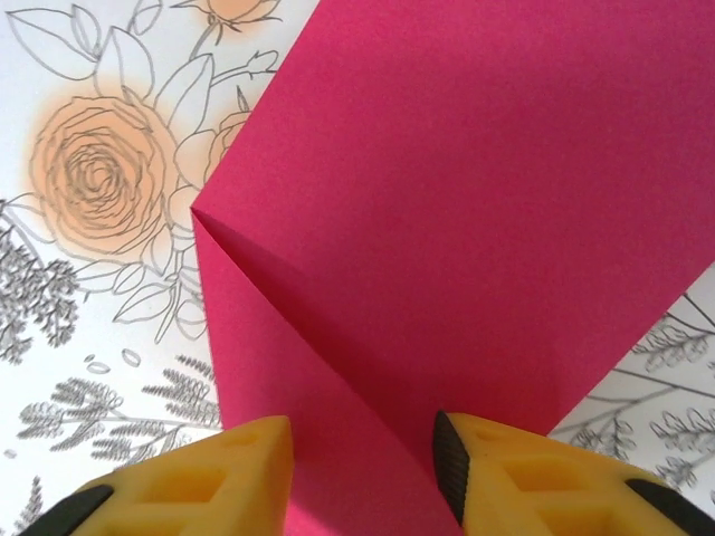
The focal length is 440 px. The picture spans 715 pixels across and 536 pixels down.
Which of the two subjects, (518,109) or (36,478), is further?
(36,478)

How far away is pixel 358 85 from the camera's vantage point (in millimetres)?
94

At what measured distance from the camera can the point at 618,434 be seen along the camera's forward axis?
0.099m

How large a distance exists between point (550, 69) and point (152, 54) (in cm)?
8.9

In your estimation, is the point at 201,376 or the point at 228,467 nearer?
the point at 228,467

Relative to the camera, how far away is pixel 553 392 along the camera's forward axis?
9.4 cm

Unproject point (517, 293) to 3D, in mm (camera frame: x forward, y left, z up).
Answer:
(93, -33, -5)

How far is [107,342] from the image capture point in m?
0.113

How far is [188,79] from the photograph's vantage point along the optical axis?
10.2 centimetres

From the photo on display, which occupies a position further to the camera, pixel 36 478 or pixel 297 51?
pixel 36 478

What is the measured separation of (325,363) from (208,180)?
0.051 m

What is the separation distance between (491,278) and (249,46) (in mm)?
75

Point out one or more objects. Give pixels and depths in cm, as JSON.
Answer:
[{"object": "paper", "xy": [469, 201], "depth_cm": 9.3}]

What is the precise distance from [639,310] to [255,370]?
0.086m

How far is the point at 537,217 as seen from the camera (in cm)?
9.1

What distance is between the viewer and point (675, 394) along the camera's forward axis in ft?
0.315

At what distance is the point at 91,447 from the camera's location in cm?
11.8

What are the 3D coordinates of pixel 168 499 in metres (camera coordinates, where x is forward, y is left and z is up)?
(0.067, 0.030, -0.036)
